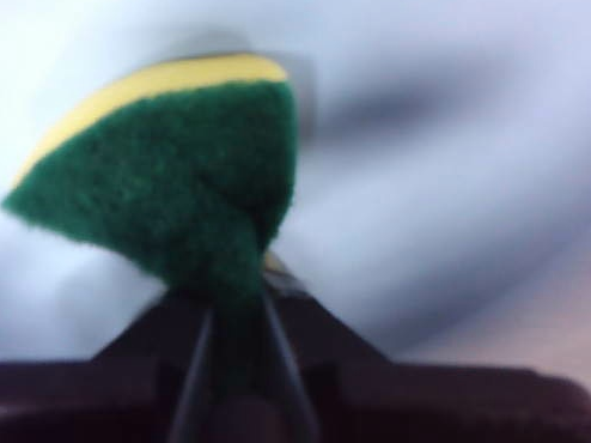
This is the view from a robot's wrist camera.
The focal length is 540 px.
**Question:** Would the sponge go between two walls 10 cm apart? Write 1 for yes and 0 for no.
**Answer:** 1

